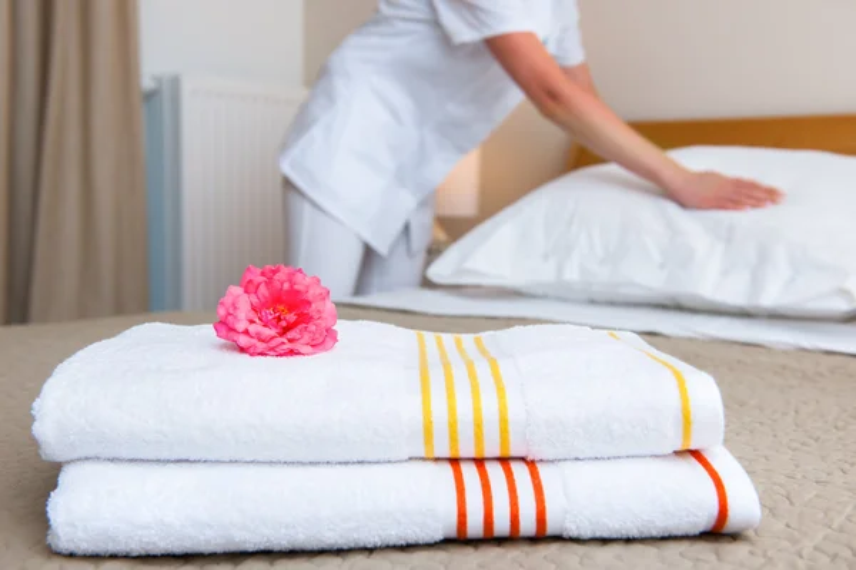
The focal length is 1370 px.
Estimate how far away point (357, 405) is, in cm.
67.3
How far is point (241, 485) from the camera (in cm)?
66.9
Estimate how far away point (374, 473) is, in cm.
67.4
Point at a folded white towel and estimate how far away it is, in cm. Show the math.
Pixel: (391, 505)
Endpoints: (49, 510), (756, 499)
Size in pixels = sqrt((756 - 49)^2 + (510 - 499)^2) = 707 px
True size: about 34.7 cm
Distance = focal length * true size / size in pixels = 1370 * 34.7 / 707 = 67.2 cm
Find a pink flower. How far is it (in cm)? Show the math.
Pixel: (277, 314)
Endpoints: (217, 308), (335, 318)
Size in pixels = sqrt((335 - 217)^2 + (318 - 308)^2) = 118 px
True size: about 6.4 cm
Distance = focal length * true size / size in pixels = 1370 * 6.4 / 118 = 74.3 cm
